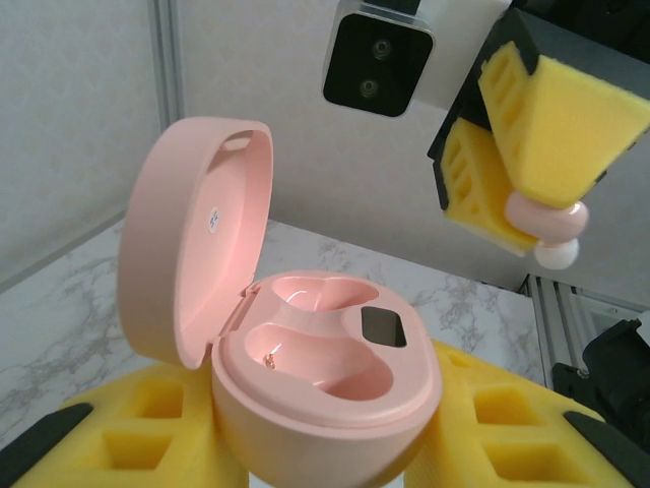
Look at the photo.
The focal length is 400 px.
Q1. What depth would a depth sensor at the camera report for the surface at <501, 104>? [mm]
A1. About 124 millimeters from the camera.

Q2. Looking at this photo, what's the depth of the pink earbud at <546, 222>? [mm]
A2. About 108 millimeters from the camera.

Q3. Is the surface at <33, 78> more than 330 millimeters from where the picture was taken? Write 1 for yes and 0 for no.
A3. 1

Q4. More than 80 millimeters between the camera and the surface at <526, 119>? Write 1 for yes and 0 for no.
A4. 1

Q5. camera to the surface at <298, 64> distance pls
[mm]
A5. I'd estimate 664 millimeters.

